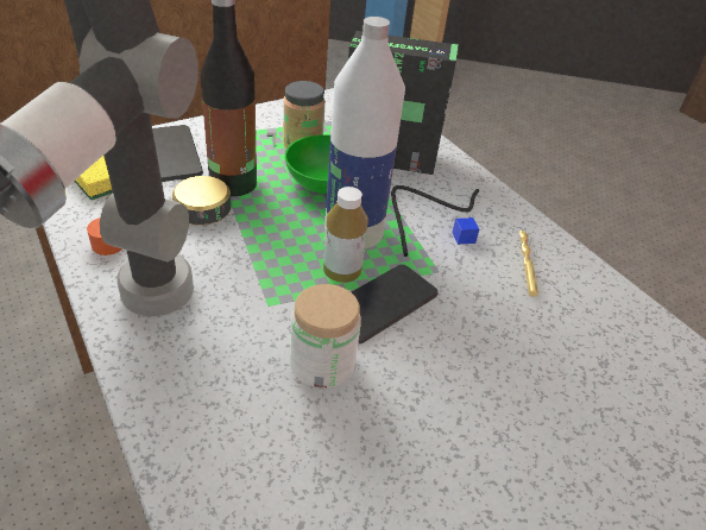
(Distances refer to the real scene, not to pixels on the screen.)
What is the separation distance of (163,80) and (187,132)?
58.1 cm

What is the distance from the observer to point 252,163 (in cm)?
94.2

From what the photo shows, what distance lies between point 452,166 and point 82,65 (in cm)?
68.5

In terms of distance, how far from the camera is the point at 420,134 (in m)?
1.002

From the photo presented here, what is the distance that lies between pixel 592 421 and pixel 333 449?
0.294 meters

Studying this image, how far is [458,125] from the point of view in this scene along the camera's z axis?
9.399 feet

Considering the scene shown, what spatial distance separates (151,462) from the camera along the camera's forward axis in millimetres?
618

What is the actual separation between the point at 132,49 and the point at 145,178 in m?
0.169

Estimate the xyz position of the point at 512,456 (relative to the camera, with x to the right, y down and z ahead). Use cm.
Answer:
(16.8, 20.3, 66.2)

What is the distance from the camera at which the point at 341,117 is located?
76.2cm

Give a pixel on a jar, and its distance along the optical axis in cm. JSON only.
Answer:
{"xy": [302, 111], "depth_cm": 100.0}

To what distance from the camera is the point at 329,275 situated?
2.742 feet

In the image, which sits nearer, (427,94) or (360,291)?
(360,291)

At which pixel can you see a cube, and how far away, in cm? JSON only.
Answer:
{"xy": [465, 231], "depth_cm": 90.0}

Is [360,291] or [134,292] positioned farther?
[360,291]

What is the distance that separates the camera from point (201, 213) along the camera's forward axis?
881 millimetres

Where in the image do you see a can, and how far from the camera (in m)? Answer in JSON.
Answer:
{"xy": [203, 199], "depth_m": 0.891}

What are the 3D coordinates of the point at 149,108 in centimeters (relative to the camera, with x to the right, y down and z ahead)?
(-17.7, -13.6, 52.9)

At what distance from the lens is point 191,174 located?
98.2 centimetres
